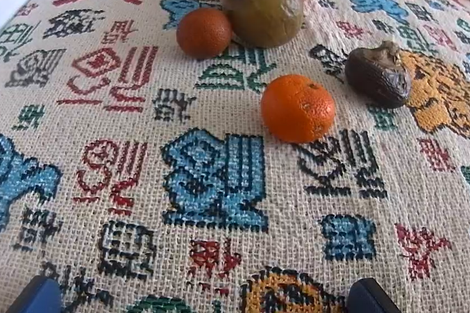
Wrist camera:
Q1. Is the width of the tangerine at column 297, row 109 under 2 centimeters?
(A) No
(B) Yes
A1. A

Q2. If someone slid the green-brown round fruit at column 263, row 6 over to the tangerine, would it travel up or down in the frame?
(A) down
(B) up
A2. A

